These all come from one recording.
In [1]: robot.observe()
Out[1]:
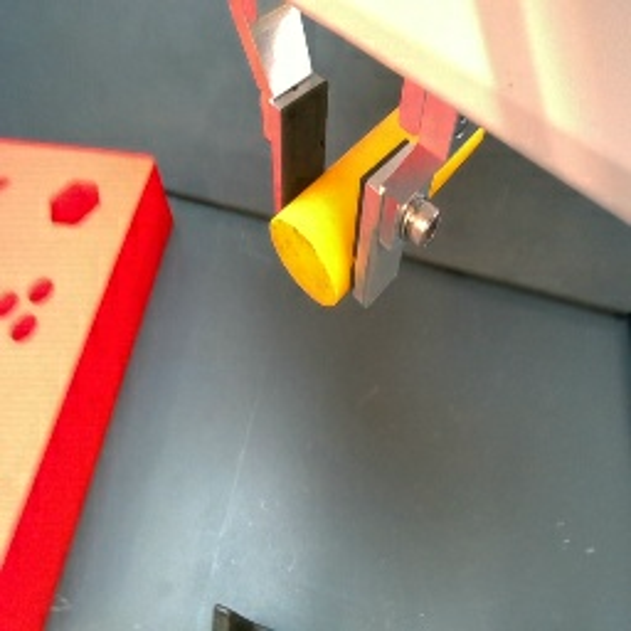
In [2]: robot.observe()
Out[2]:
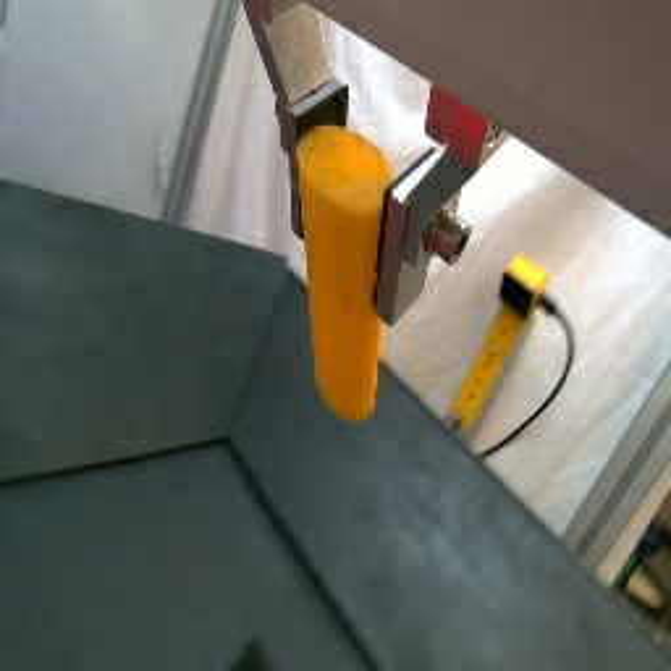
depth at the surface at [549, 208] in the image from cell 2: 52.0 centimeters
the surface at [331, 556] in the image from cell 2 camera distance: 44.8 centimeters
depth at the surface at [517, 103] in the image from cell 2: 6.8 centimeters
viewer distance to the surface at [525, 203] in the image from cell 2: 53.4 centimeters
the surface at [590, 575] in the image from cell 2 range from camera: 41.1 centimeters
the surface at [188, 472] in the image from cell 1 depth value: 23.7 centimeters
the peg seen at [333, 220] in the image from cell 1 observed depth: 13.6 centimeters
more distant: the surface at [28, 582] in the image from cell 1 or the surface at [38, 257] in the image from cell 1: The surface at [38, 257] in the image from cell 1
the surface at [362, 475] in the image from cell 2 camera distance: 48.6 centimeters
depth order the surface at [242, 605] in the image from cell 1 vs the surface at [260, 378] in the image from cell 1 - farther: The surface at [260, 378] in the image from cell 1
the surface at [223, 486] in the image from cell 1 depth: 23.3 centimeters
